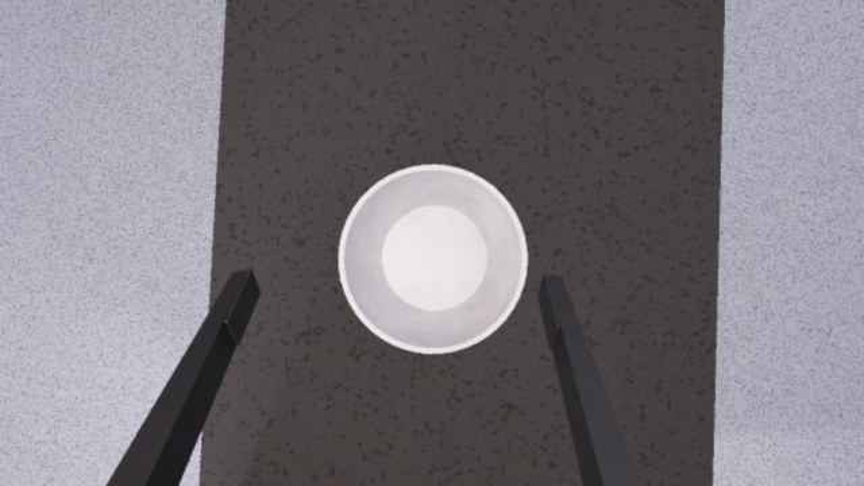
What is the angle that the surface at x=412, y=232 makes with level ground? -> 0°
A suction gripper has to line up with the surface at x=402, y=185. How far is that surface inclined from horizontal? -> 80°
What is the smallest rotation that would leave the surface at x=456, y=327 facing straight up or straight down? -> 75°
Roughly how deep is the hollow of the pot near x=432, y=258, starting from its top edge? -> 8.9cm
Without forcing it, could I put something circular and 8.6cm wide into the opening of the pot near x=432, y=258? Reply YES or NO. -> YES
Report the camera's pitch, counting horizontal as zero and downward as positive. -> 88°
